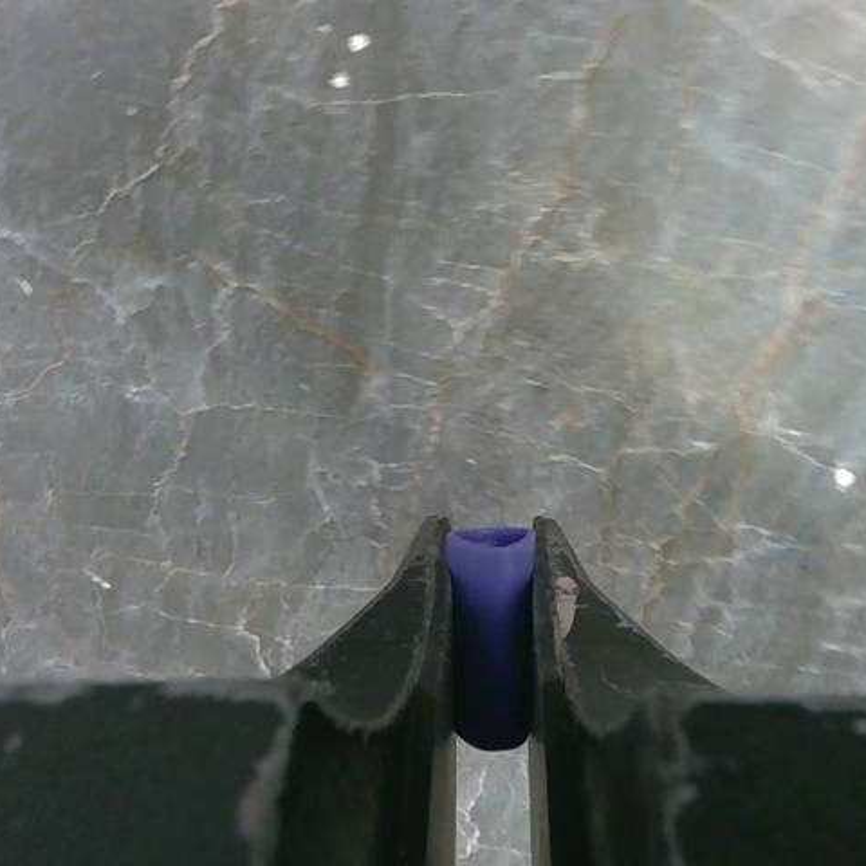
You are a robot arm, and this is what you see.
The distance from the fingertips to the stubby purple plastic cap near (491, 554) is 3 cm.
